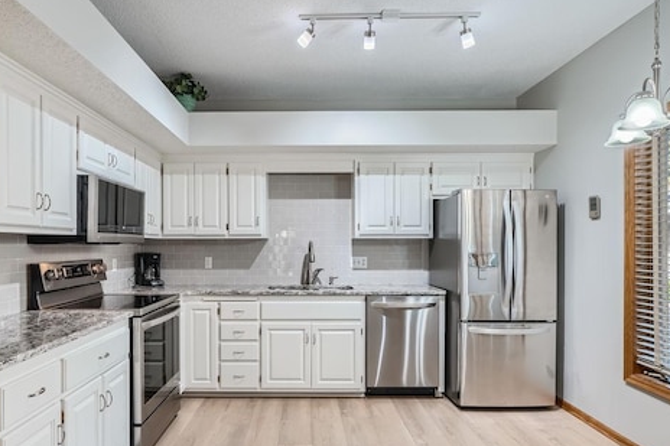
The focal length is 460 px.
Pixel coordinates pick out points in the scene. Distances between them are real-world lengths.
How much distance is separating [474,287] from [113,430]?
8.67 ft

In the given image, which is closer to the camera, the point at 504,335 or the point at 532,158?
the point at 504,335

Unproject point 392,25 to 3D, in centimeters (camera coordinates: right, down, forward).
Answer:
(34, -122, 290)

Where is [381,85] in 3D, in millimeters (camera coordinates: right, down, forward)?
(391, -1170, 3995)

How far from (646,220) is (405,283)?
2.04m

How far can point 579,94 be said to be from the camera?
3509mm

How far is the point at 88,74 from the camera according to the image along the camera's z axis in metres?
2.21

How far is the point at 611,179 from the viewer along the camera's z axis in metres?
3.13

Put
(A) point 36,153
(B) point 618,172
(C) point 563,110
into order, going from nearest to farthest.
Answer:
(A) point 36,153
(B) point 618,172
(C) point 563,110

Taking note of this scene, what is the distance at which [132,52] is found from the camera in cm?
259

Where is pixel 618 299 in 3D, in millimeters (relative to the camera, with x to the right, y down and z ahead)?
(1809, 496, 3023)

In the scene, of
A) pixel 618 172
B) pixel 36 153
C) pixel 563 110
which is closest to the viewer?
pixel 36 153

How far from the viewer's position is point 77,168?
2579mm

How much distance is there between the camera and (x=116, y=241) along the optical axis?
285 cm

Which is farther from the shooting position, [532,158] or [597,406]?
[532,158]

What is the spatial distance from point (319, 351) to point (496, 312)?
1416 millimetres

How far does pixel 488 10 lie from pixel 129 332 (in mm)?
2777

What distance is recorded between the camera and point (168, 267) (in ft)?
14.0

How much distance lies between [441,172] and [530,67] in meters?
1.07

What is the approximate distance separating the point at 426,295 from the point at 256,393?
1.62 metres

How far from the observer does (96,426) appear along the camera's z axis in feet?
6.71

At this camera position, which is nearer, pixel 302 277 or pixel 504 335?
pixel 504 335

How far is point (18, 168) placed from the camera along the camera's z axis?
201 cm
